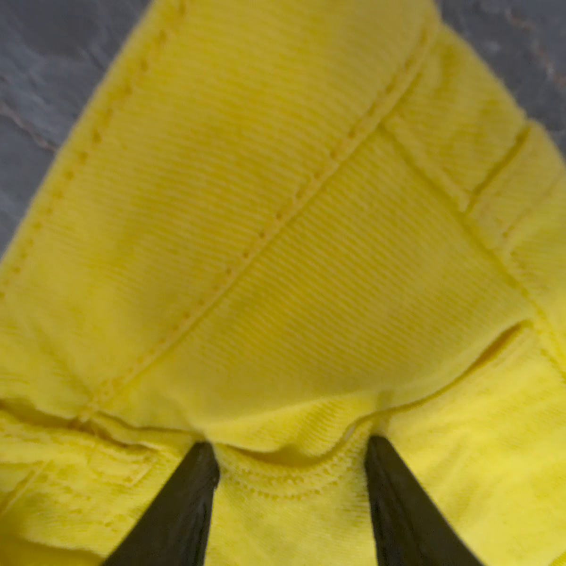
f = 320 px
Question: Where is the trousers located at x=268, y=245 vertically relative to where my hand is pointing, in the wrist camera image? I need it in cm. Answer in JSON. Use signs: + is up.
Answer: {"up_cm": 6.3}

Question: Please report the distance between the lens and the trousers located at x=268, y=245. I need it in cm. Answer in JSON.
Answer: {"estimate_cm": 7.0}

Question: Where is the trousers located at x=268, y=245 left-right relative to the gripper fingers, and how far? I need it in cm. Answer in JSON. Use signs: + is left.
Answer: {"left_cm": 0.3}

